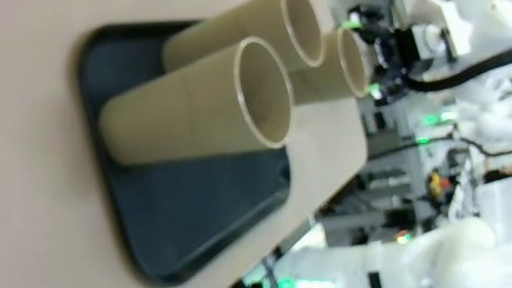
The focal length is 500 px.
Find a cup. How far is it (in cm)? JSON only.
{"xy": [226, 104], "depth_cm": 35.3}
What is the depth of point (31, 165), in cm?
38.6
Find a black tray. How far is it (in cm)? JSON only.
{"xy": [183, 209], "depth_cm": 52.2}
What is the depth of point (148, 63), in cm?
52.2
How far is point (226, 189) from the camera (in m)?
0.589
